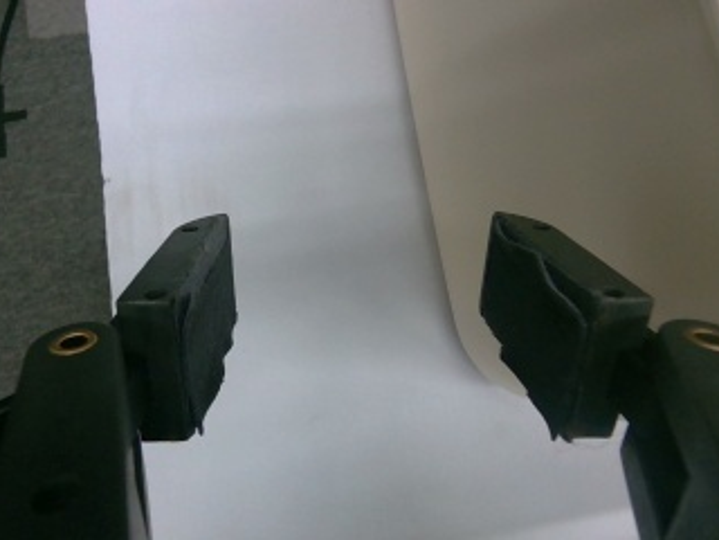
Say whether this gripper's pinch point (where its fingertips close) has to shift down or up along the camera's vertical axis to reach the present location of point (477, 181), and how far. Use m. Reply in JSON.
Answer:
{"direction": "up", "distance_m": 0.033}

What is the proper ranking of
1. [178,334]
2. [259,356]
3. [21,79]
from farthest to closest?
[21,79] → [259,356] → [178,334]

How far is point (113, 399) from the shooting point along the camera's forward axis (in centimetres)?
6.1

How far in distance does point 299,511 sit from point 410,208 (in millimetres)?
130

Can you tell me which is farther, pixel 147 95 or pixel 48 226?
pixel 48 226

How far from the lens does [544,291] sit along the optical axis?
0.088 metres

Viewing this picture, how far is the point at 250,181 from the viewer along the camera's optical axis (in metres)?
0.206

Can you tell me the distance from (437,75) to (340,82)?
0.043 m

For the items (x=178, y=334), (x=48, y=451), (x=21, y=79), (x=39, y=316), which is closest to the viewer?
(x=48, y=451)

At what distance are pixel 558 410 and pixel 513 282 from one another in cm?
2.5

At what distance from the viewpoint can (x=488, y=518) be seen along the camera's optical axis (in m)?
0.192

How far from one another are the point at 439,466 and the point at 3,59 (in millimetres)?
1065

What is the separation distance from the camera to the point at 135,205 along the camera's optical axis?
197mm

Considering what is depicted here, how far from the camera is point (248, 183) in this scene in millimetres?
205

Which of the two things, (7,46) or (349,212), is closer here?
(349,212)

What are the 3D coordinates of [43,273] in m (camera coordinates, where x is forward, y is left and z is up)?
(0.793, 0.539, -0.006)

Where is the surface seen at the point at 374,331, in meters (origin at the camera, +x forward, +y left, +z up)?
(0.201, -0.006, -0.025)

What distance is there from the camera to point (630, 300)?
78 mm

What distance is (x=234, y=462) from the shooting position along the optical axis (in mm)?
184

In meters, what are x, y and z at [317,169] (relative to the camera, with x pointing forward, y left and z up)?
(0.211, 0.018, 0.043)

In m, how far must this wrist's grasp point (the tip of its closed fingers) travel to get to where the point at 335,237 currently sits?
0.099

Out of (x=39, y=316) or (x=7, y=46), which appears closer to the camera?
(x=39, y=316)

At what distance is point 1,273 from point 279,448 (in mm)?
835

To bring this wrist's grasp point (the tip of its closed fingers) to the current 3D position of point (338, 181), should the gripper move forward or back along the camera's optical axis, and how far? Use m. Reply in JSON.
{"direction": "forward", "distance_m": 0.103}

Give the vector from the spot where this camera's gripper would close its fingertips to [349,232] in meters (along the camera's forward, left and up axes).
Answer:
(0.099, 0.002, 0.011)

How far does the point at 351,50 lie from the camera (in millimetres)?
224

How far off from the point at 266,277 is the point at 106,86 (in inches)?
4.38
